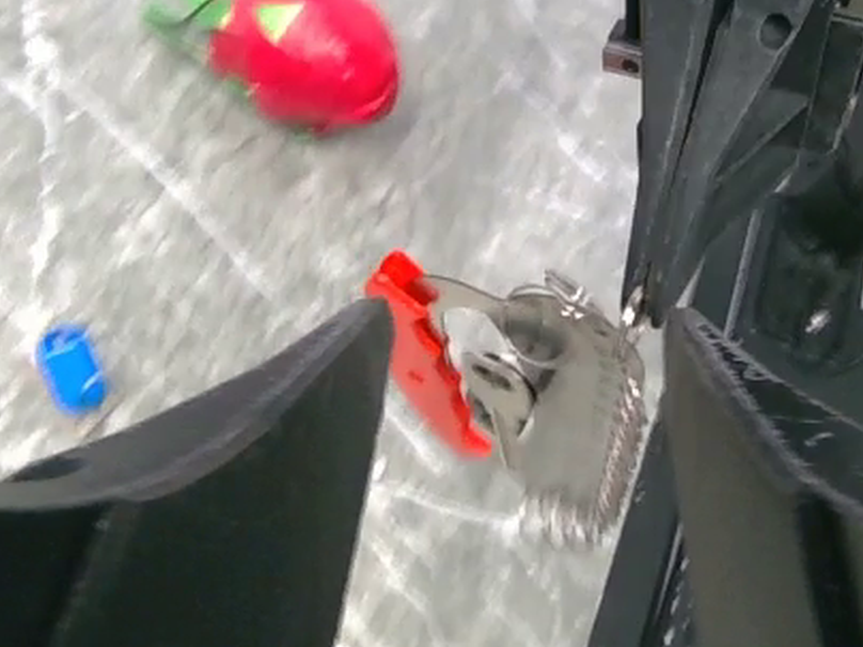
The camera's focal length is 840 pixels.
- Along the approach direction, how far must the gripper still advance to reach the blue key at column 69, row 361? Measure in cm.
= 13
- Quick one: lateral offset from the jaws to the blue key at column 69, row 361? Measure in cm.
= 24 to the left
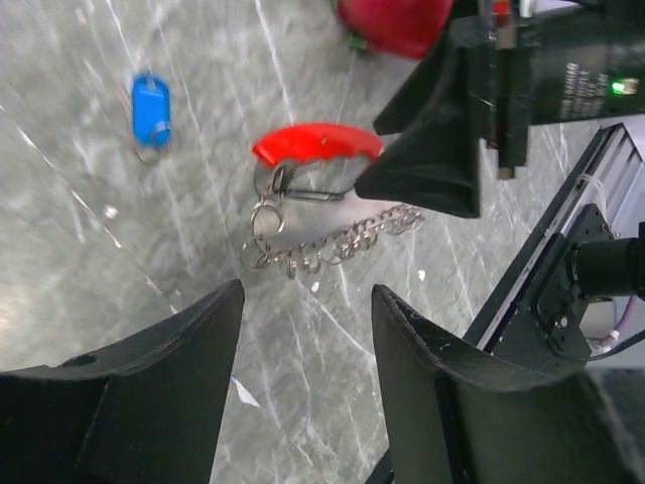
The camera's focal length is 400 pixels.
- Along the approach direction, how far must the gripper still advance to reach the red clip at column 314, row 141? Measure in cm.
= 16
- Quick one: lateral offset from the jaws to the blue-headed key at column 151, row 93? Measure in cm.
= 10 to the left
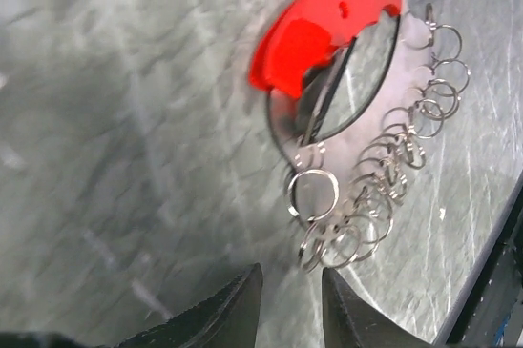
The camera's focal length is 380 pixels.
- Along the approach direction, how far must the gripper still advance to reach the red clip at column 303, row 39? Measure in cm.
= 7
